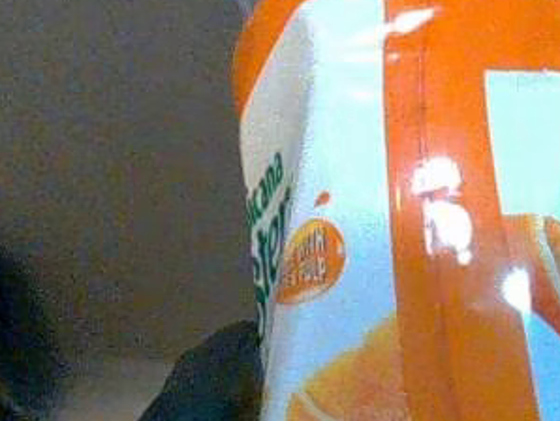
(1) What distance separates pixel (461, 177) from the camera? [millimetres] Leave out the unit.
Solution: 68
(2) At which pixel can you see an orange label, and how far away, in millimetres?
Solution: (446, 361), 62 mm
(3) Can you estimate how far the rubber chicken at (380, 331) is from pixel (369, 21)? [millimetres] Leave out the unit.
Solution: rubber chicken not visible
